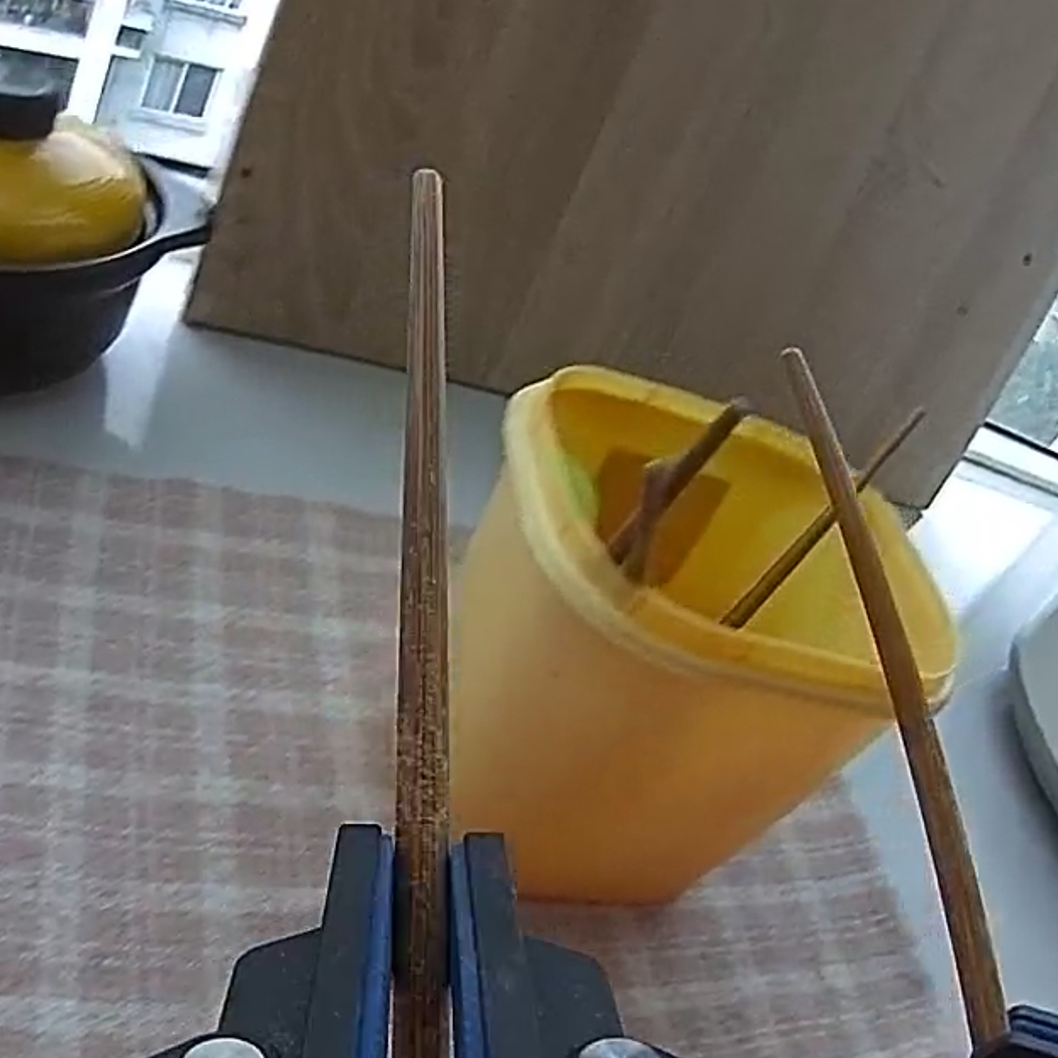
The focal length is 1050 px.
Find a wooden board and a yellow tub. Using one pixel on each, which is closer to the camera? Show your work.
Wooden board: pixel (743, 65), depth ≈ 47.8 cm
Yellow tub: pixel (629, 738), depth ≈ 27.1 cm
Comparison: 27.1 < 47.8
Answer: yellow tub
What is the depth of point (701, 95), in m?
0.487
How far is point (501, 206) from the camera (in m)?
0.508
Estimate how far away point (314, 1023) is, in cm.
8.4
